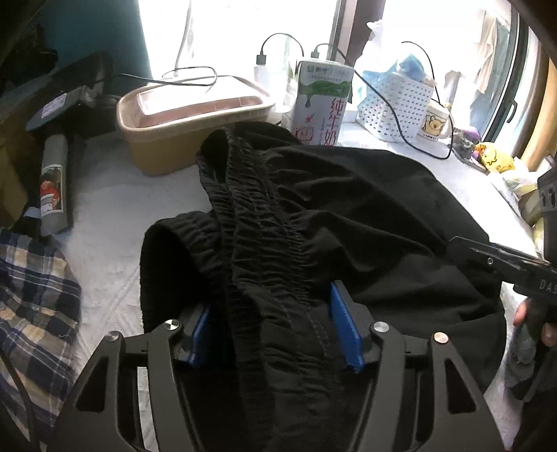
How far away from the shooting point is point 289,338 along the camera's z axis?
8.0 centimetres

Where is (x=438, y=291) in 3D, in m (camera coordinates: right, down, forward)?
(0.114, 0.043, 0.115)

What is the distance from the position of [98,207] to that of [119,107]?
0.333 feet

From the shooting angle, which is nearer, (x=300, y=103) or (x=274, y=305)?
(x=274, y=305)

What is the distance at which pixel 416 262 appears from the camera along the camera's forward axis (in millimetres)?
130

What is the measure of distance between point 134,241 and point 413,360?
7.16 inches

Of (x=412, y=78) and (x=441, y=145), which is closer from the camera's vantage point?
(x=412, y=78)

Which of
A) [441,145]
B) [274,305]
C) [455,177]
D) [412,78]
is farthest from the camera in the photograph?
[441,145]

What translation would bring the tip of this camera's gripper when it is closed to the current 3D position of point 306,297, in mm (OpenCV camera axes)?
(16, -1, -26)

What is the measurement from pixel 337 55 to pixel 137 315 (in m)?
0.48

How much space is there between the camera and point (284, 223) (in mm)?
122

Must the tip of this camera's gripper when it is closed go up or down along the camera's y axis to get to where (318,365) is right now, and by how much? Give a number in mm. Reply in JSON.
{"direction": "down", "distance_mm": 22}

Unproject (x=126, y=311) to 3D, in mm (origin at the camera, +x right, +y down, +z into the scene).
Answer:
(-97, 52, 106)

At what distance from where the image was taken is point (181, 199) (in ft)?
0.55

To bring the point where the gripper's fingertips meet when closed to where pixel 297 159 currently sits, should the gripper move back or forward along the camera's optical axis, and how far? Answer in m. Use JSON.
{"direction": "forward", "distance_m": 0.037}

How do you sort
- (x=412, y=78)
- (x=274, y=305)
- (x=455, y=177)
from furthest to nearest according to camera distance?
(x=455, y=177) > (x=412, y=78) > (x=274, y=305)

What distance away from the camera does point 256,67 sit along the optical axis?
22.9cm

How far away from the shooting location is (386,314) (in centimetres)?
11.1

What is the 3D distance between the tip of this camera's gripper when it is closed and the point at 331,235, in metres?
0.05

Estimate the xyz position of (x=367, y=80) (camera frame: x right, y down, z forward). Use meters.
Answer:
(0.134, -0.221, 0.236)

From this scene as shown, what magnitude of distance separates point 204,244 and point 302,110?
18.5 cm

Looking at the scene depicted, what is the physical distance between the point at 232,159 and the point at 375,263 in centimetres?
11.8

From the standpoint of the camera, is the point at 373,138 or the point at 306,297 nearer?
the point at 306,297

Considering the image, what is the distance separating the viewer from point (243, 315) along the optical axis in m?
0.09

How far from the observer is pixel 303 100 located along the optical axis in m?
0.20

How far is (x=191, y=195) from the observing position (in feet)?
0.56
